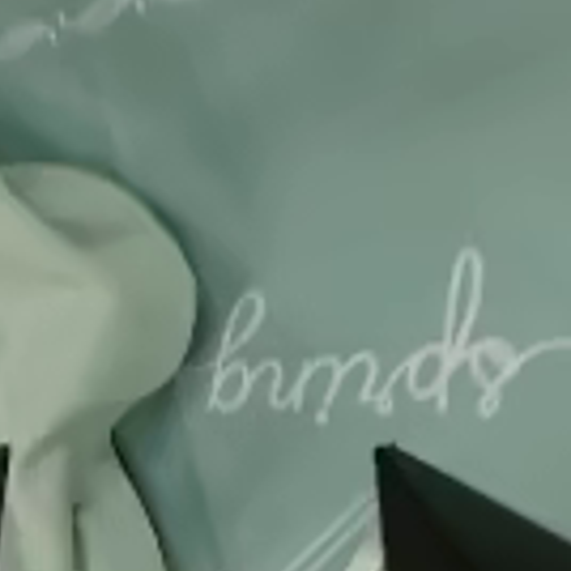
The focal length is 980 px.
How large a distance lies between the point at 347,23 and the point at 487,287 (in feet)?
0.251

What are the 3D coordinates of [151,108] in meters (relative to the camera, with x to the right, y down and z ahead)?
(-0.040, -0.053, 0.288)

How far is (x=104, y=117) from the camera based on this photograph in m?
0.297

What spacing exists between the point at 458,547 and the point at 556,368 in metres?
0.099

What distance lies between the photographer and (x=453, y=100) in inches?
9.69

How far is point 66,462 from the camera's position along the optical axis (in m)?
0.296

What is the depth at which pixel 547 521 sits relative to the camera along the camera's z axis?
260 millimetres

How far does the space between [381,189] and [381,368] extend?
48 mm

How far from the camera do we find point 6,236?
0.947 ft

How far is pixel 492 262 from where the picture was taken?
0.249 m

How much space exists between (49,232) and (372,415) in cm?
10.7

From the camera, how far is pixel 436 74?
0.247 metres

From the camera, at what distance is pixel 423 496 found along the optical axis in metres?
0.171

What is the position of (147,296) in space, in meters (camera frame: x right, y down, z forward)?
(-0.040, 0.003, 0.281)

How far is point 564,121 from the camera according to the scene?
0.235 meters

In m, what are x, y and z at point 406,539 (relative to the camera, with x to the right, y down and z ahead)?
(0.022, 0.046, 0.181)

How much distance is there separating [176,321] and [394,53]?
0.098 meters

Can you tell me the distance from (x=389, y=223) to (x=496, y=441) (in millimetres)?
62
